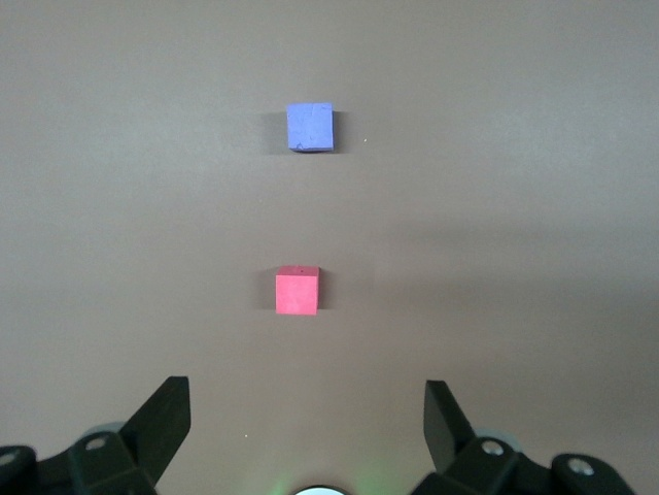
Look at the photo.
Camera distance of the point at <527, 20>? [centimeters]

Approximately 56.8 cm.

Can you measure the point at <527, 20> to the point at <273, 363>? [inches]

The distance is about 25.5 in.

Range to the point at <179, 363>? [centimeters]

66.2 cm or so.

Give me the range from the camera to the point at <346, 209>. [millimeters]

I'd say 617 mm.

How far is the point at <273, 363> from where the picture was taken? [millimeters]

662 mm.

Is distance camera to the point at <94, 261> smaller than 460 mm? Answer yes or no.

no

